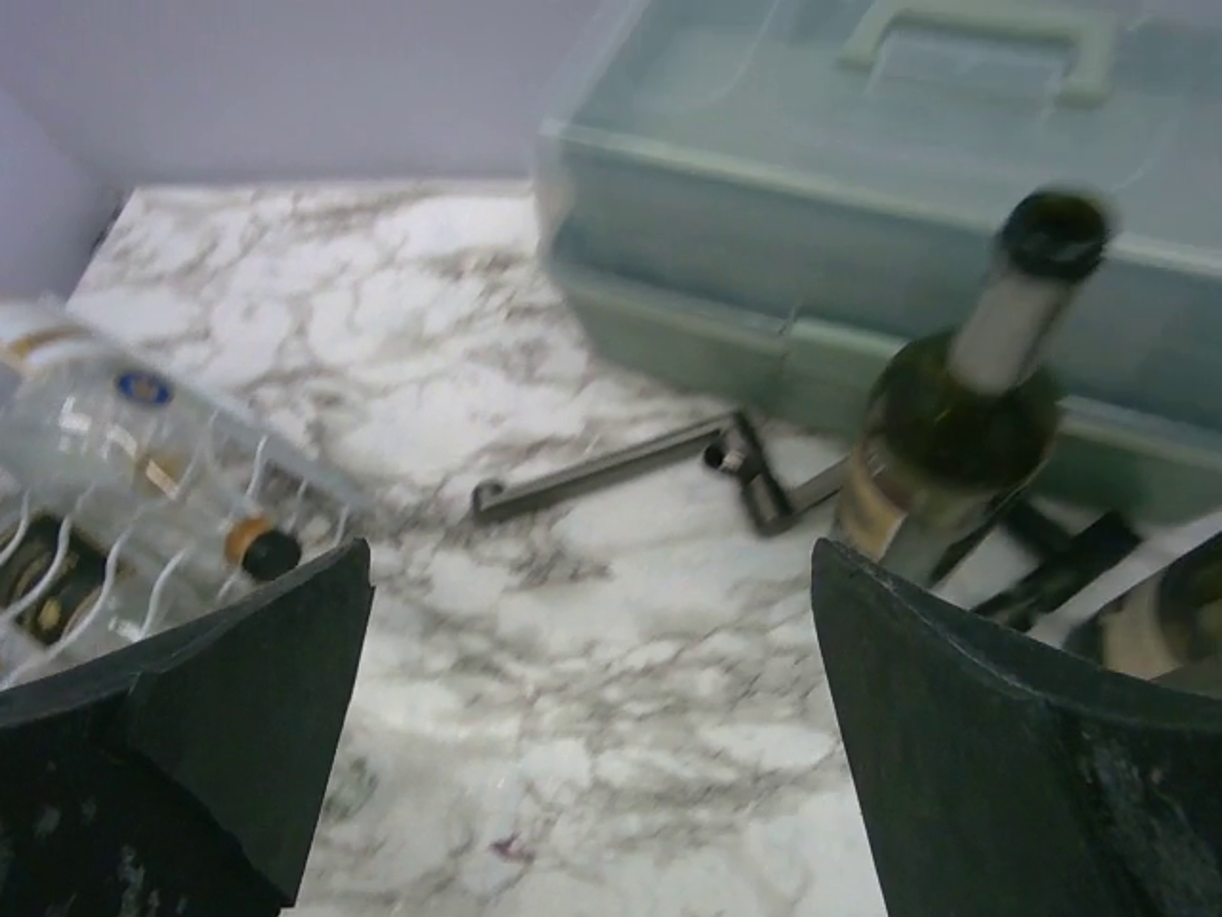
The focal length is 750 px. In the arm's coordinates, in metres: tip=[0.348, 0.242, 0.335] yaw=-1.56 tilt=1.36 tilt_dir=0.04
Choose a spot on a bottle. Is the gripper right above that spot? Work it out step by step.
Bottle: at (957, 434)
Where the gripper would land: (699, 760)
Gap right in the picture ~ 0.117 m
Gap up in the picture ~ 0.089 m
Picture right, in the arm's axes = (cos(yaw), sin(yaw)) = (cos(-1.56), sin(-1.56)) = (0.011, -1.000)
Picture up, in the arm's axes = (-sin(yaw), cos(yaw)) = (1.000, 0.011)
Move = gap right * picture right + gap up * picture up = 0.117 * (0.011, -1.000) + 0.089 * (1.000, 0.011) = (0.090, -0.116) m
Goal = tip + move = (0.348, 0.242) + (0.090, -0.116) = (0.438, 0.126) m
Distance to move = sqrt(0.090**2 + (-0.116)**2) = 0.147 m
Lined up (within 0.02 m)? 0.147 >= 0.02, so no
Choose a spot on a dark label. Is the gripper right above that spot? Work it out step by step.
Dark label: at (73, 591)
Where the gripper would land: (699, 760)
Gap right in the picture ~ -0.353 m
Gap up in the picture ~ 0.090 m
Picture right, in the arm's axes = (cos(yaw), sin(yaw)) = (cos(-1.56), sin(-1.56)) = (0.011, -1.000)
Picture up, in the arm's axes = (-sin(yaw), cos(yaw)) = (1.000, 0.011)
Move = gap right * picture right + gap up * picture up = -0.353 * (0.011, -1.000) + 0.090 * (1.000, 0.011) = (0.086, 0.354) m
Goal = tip + move = (0.348, 0.242) + (0.086, 0.354) = (0.434, 0.596) m
Distance to move = sqrt(0.086**2 + 0.354**2) = 0.364 m
Lined up (within 0.02 m)? 0.364 >= 0.02, so no
